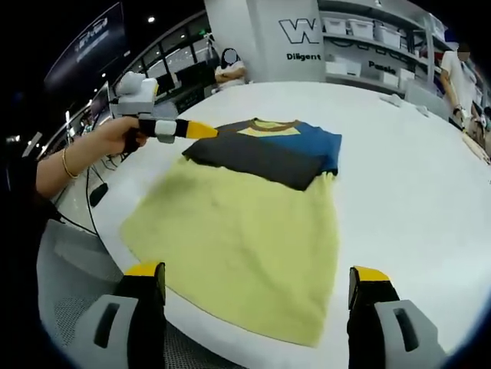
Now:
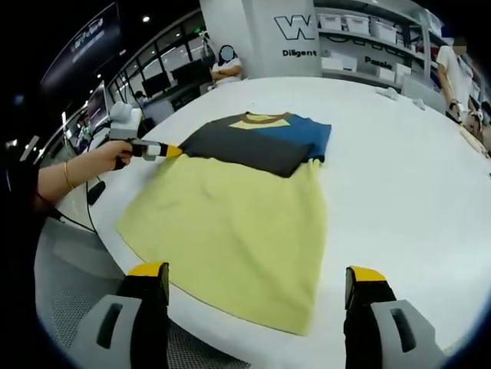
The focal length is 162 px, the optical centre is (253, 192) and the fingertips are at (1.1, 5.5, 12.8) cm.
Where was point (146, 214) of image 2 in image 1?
[151, 221]
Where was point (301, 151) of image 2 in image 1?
[315, 163]
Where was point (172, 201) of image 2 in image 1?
[179, 208]
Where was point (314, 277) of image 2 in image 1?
[326, 290]
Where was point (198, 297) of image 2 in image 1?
[202, 308]
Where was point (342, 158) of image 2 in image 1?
[353, 170]
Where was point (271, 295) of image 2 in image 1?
[279, 306]
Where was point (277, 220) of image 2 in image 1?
[289, 233]
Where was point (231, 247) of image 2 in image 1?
[239, 257]
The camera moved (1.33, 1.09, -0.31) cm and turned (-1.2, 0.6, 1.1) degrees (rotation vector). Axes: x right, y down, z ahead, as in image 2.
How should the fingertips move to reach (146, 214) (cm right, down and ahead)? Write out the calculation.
Same point in image 1: (151, 221)
Lens distortion: too large to triangulate
Depth ~ 24.5 cm
Right of the camera ~ -19.3 cm
Down from the camera ~ 4.1 cm
Offset = (right, down, depth) - fingertips = (-19.3, 4.1, 24.5) - (1.1, 5.5, 12.8) = (-20.4, -1.4, 11.7) cm
Between the fingers? no
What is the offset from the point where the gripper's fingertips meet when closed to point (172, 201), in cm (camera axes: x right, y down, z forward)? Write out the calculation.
Same point in image 1: (179, 208)
Lens distortion: small
Corrected for the turn = (179, 208) rotated by (1.2, -0.6, -1.1) degrees = (177, 206)
Shift in x = 177 - 172 = 5 px, too small to triangulate
Depth ~ 25.4 cm
Right of the camera ~ -14.0 cm
Down from the camera ~ 1.5 cm
Offset = (right, down, depth) - fingertips = (-14.0, 1.5, 25.4) - (1.1, 5.5, 12.8) = (-15.1, -4.0, 12.6) cm
Between the fingers? no
